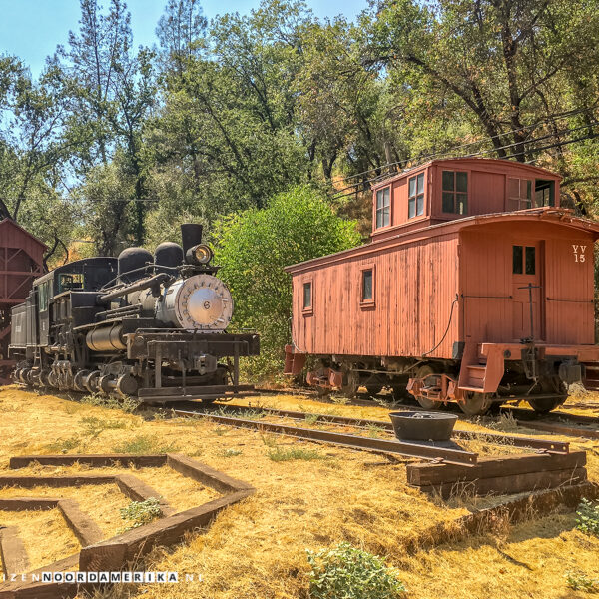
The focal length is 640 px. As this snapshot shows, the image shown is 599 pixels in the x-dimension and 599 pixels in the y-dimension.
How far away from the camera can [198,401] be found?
596 inches

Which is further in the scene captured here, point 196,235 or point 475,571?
point 196,235

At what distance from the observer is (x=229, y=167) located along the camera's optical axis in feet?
119

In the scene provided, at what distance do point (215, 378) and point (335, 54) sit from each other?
1659cm

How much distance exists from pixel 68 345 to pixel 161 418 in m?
5.77

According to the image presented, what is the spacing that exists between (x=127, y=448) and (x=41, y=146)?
43.1 metres

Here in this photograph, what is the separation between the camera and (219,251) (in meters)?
22.1

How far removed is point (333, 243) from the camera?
2158 centimetres

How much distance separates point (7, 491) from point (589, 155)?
19.5 m

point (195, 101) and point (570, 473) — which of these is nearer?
point (570, 473)

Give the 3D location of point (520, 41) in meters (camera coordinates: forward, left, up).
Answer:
(21.86, -7.58, 8.85)

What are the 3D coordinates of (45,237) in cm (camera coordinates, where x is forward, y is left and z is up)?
(4178, 1665, 409)

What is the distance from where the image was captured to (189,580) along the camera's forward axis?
4117 millimetres

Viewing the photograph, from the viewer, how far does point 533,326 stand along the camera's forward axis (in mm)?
11664

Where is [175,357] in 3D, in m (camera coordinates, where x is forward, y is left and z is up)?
(13.20, 2.57, -1.21)

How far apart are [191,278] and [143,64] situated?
40.0 meters

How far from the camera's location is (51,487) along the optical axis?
679cm

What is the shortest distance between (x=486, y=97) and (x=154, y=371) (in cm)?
1526

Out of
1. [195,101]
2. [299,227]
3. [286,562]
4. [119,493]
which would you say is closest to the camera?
[286,562]

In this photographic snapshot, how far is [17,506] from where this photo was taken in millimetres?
6066

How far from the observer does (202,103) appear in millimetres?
37281

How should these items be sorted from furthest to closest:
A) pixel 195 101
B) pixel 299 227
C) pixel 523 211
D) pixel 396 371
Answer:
pixel 195 101 > pixel 299 227 > pixel 396 371 > pixel 523 211

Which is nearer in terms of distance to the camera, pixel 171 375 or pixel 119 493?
pixel 119 493
